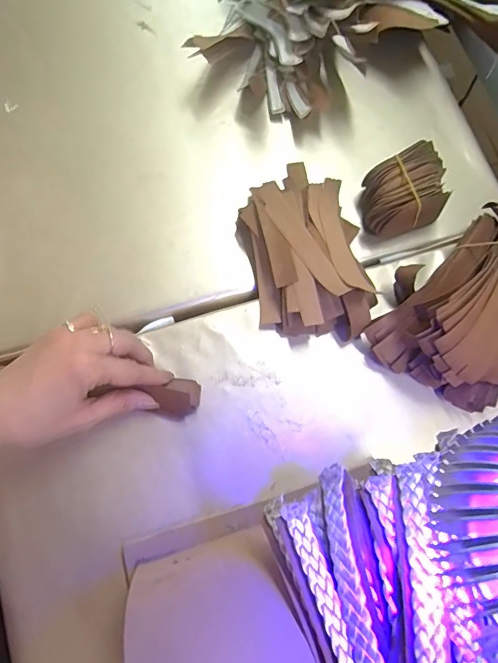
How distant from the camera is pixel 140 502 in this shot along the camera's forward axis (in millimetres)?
359

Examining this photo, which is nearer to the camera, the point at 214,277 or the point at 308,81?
the point at 214,277

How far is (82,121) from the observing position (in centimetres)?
45.7

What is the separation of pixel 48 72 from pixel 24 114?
5.5 cm

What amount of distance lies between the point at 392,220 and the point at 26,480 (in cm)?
37.1

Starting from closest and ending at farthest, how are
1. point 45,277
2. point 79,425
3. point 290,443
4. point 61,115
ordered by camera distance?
point 79,425
point 290,443
point 45,277
point 61,115

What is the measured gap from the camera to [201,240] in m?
0.43

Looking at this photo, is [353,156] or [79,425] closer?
[79,425]

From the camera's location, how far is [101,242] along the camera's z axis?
1.391ft

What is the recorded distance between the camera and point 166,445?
0.37 meters

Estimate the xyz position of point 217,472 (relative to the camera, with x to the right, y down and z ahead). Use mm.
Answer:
(-25, 114, 365)

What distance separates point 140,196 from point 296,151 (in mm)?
163

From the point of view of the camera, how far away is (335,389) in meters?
0.39

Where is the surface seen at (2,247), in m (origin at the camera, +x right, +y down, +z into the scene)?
(-0.224, -0.076, 0.412)

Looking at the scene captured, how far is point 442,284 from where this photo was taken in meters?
0.38

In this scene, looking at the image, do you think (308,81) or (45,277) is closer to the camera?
(45,277)

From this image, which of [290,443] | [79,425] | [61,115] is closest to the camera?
[79,425]

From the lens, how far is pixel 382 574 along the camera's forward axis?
0.23 m

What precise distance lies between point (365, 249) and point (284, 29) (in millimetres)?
237

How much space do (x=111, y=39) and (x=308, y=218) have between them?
11.88 inches

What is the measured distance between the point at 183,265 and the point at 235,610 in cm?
28.0

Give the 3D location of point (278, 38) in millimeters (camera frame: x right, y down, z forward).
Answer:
(30, -296, 460)

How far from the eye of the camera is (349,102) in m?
0.48
